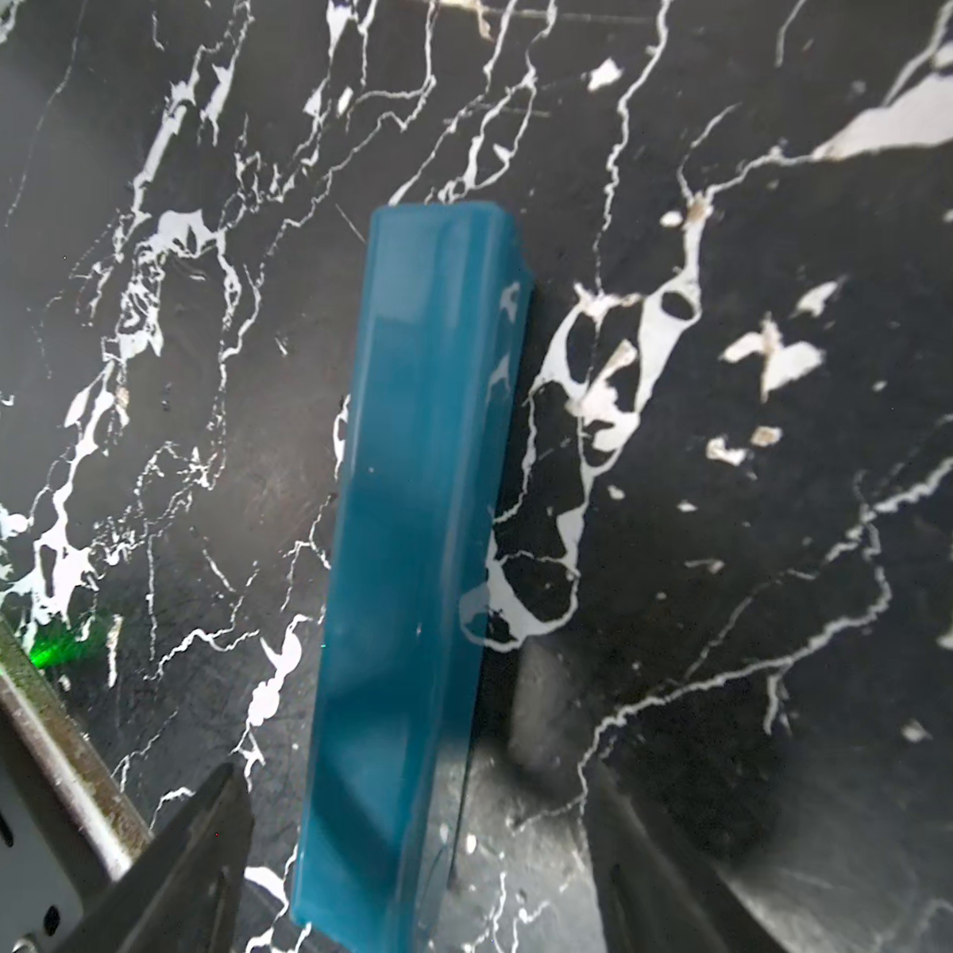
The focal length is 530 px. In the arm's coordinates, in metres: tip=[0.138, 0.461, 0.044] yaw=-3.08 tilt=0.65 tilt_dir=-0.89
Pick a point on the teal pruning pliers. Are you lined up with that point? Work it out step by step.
Teal pruning pliers: at (414, 534)
Spot straight below the gripper: (427, 785)
Offset right in the picture ≈ 0.000 m
Offset up in the picture ≈ 0.042 m
Picture right, in the arm's axes = (cos(yaw), sin(yaw)) = (cos(-3.08), sin(-3.08)) = (-0.998, -0.062)
Picture up, in the arm's axes = (-sin(yaw), cos(yaw)) = (0.062, -0.998)
Move = offset right · picture right + offset up · picture up = 0.000 · (-0.998, -0.062) + 0.042 · (0.062, -0.998) = (0.003, -0.042) m
New position = tip + move = (0.138, 0.461) + (0.003, -0.042) = (0.141, 0.419) m
Distance to move = √(0.003² + (-0.042)²) = 0.042 m
Lined up (within 0.02 m)? 0.042 ≥ 0.02, so no
